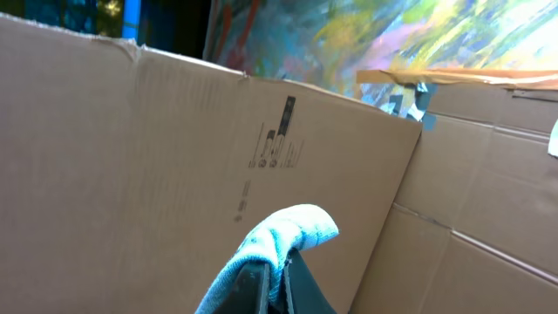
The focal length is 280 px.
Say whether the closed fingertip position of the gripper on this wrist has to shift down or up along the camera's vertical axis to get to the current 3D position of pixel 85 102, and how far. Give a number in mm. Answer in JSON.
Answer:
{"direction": "up", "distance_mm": 90}

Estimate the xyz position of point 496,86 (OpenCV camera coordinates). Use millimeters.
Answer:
(560, -184, 725)

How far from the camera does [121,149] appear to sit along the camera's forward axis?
323mm

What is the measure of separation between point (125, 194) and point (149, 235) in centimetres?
7.5

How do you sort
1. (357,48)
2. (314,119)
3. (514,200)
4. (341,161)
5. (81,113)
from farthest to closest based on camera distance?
(357,48) > (514,200) > (341,161) > (314,119) > (81,113)

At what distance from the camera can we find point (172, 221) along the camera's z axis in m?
0.403

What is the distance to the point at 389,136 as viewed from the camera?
0.730m

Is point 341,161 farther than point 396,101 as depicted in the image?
No

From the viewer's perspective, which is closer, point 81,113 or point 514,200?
point 81,113

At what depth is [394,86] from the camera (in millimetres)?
972

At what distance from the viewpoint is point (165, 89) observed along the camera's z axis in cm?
33.0

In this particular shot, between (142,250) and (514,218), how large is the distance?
820 millimetres

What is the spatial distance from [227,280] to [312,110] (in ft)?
1.467

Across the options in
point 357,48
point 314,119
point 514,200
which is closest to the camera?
point 314,119

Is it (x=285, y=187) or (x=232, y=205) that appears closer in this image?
(x=232, y=205)

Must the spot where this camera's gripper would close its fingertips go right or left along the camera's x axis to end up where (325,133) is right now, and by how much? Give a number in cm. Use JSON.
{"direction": "right", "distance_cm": 9.0}

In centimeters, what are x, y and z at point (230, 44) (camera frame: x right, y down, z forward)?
(-31.8, -72.6, 181.6)

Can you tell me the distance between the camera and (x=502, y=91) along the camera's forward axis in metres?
0.715

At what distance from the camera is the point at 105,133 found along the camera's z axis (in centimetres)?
30.7

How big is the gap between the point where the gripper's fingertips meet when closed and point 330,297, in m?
0.874

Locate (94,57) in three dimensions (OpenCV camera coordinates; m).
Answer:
(-0.182, -0.099, 0.275)

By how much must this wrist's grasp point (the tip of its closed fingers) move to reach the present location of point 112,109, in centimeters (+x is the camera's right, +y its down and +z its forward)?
(-17.9, -8.6, 20.7)

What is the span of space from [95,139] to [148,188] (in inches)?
3.53

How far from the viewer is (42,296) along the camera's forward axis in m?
0.327

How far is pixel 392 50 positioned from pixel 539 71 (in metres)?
0.422

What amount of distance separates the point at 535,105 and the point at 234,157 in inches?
28.47

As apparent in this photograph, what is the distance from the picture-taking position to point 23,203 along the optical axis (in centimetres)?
28.3
